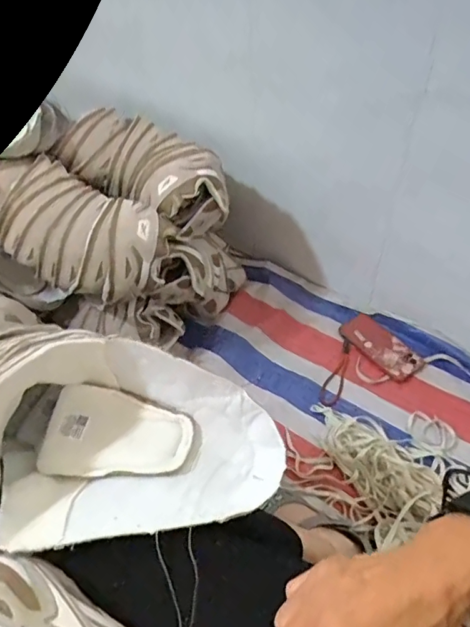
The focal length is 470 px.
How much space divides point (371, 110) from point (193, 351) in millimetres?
515

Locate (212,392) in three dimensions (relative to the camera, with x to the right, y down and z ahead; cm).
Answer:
(-2.0, 7.0, 41.6)

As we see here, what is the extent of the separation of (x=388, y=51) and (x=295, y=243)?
51.8 cm

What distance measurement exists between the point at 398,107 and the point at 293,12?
7.72 inches

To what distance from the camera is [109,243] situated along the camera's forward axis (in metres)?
0.673

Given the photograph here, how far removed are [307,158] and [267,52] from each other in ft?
0.588

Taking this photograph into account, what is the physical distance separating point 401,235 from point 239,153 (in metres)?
0.369

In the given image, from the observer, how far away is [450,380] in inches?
33.44

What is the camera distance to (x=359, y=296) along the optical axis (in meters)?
0.991

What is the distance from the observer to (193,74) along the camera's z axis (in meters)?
0.899

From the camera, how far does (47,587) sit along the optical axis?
32.4 cm

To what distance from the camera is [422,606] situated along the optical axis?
262 millimetres

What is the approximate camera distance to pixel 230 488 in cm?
39.5

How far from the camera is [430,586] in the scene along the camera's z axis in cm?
26.7

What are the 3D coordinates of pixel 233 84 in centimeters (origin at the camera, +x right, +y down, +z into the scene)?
(-0.3, -40.1, 83.0)

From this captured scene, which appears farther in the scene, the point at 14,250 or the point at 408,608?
the point at 14,250

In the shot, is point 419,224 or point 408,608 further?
point 419,224

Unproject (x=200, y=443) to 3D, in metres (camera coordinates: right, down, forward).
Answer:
(-0.031, 0.115, 0.420)

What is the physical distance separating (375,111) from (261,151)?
33.1cm

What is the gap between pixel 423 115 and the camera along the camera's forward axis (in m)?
0.535

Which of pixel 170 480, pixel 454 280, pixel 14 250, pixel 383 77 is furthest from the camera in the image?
pixel 454 280

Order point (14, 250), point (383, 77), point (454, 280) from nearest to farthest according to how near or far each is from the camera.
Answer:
1. point (383, 77)
2. point (14, 250)
3. point (454, 280)

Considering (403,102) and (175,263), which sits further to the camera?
(175,263)
